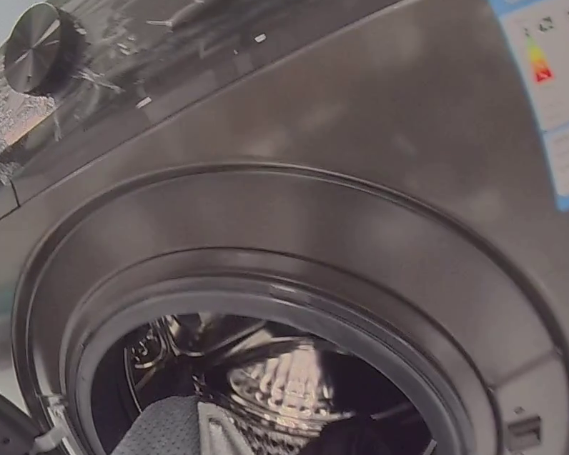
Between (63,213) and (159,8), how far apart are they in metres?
0.149

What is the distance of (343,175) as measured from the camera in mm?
184

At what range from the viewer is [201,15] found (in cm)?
16.4

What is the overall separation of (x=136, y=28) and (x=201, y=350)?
20.77 inches

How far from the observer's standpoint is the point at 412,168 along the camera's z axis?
0.176m

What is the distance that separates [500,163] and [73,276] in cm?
27.3

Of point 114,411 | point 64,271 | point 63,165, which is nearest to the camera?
point 63,165

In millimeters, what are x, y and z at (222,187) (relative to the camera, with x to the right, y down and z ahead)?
(-33, -22, 199)

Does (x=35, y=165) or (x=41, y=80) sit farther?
(x=35, y=165)

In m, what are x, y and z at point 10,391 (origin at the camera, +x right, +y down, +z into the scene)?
(-0.277, 0.182, 0.301)

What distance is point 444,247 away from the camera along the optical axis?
18.6 centimetres

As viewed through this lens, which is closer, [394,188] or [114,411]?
[394,188]

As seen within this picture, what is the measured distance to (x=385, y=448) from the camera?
15.14 inches

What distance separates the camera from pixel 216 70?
17.5cm

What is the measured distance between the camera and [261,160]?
0.619 ft

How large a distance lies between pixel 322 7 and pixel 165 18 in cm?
7.9

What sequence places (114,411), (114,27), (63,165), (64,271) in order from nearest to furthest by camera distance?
1. (114,27)
2. (63,165)
3. (64,271)
4. (114,411)

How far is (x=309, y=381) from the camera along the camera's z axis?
0.558 meters

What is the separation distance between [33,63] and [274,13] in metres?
0.149

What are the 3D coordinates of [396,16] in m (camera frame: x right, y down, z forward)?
(0.055, -0.093, 0.156)

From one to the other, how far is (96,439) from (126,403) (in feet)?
0.171

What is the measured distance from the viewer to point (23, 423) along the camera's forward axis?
266 millimetres

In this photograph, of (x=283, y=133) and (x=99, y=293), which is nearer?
(x=283, y=133)
